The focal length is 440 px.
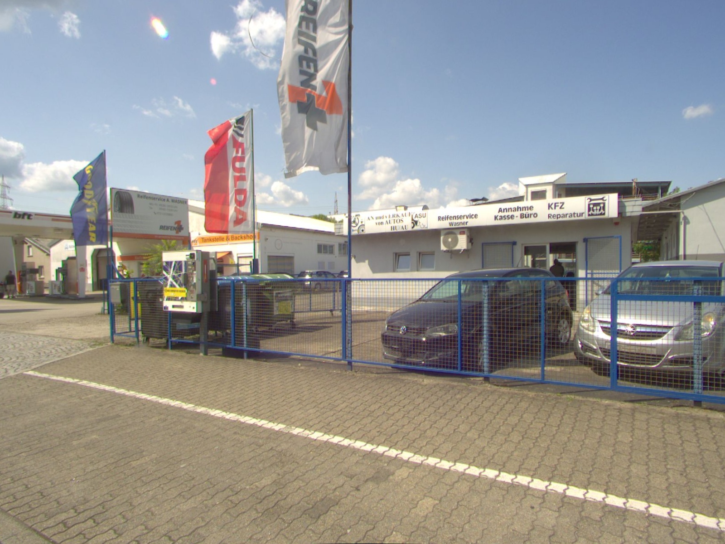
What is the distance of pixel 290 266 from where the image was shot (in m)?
32.8

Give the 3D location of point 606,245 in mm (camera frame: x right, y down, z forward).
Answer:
(7046, -730, 12776)

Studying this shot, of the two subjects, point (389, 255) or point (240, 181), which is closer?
point (240, 181)

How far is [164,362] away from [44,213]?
25081 millimetres

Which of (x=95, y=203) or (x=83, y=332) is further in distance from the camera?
(x=95, y=203)

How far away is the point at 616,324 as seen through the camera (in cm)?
534

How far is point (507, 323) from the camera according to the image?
5.11 meters

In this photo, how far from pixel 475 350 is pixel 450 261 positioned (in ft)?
31.8

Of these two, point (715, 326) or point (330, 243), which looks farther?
point (330, 243)

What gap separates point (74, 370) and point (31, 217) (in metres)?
24.1

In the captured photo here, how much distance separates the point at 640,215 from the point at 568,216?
1741 mm

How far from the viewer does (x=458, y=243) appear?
14.5 meters

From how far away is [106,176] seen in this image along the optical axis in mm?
17316

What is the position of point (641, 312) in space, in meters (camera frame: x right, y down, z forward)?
(2.82, 0.39, 4.46)

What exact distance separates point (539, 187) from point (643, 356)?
244 ft

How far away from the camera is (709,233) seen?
27.0m

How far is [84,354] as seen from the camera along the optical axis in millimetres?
8067

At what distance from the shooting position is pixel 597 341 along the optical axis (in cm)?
553

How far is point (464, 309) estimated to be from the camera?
548 cm

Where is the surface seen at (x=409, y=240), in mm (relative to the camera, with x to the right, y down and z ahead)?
(1703, -1084, 16119)

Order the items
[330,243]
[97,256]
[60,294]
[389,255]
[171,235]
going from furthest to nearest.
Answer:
[97,256], [330,243], [60,294], [389,255], [171,235]

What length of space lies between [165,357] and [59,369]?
1.52 meters

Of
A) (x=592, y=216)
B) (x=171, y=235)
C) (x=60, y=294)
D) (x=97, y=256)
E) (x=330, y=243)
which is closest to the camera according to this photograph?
(x=171, y=235)
